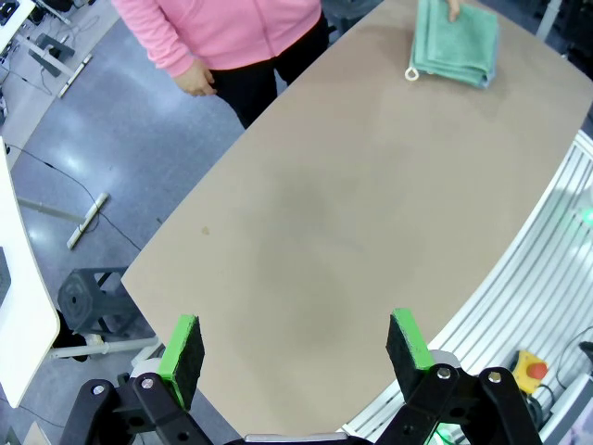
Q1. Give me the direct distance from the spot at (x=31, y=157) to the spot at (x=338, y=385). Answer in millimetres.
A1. 3313

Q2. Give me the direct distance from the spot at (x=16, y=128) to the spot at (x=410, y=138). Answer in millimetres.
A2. 4050

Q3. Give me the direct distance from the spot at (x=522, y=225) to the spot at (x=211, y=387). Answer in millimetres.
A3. 723

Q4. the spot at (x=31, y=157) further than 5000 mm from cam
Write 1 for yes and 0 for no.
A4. 0

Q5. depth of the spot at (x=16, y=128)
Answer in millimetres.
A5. 2697

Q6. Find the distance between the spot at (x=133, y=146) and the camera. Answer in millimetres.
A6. 2025

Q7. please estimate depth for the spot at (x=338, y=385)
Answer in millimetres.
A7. 594

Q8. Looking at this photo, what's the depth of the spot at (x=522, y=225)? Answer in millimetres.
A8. 559

